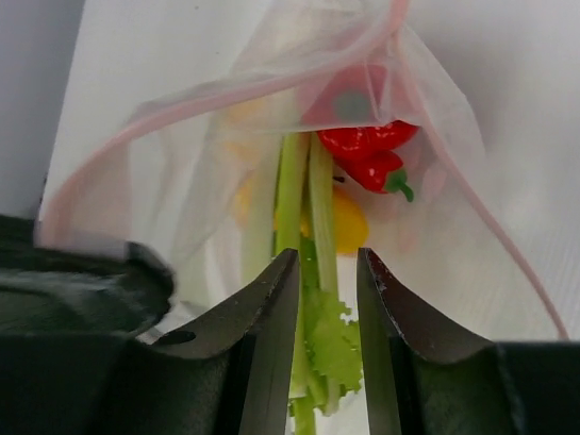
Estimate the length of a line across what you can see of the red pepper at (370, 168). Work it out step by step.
Real span: about 5.1 cm
Edges: (336, 159), (406, 178)
Span in pixels = sqrt((406 - 336)^2 + (178 - 159)^2) = 73 px
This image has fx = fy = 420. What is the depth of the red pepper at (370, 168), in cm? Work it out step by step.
Distance = focal length * real span / span in pixels = 420 * 5.1 / 73 = 29.3 cm
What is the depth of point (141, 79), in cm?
47.7
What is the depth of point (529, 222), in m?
0.274
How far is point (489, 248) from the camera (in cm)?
28.6
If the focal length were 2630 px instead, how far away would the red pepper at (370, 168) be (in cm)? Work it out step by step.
Distance = focal length * real span / span in pixels = 2630 * 5.1 / 73 = 183.7 cm
